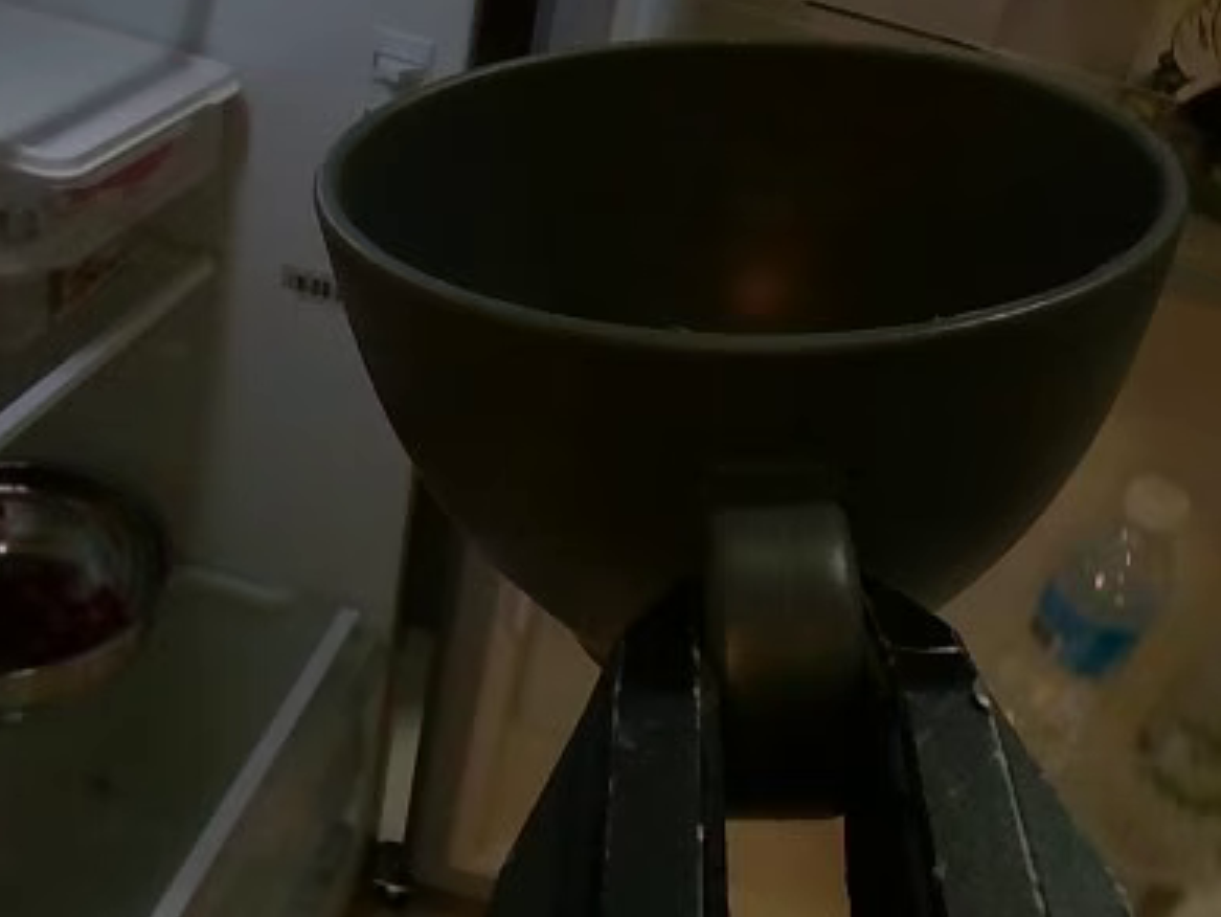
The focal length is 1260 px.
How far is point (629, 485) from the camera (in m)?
0.109
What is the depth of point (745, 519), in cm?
10.0
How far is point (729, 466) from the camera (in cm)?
10.5
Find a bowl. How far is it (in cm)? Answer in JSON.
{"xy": [758, 306], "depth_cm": 18.8}
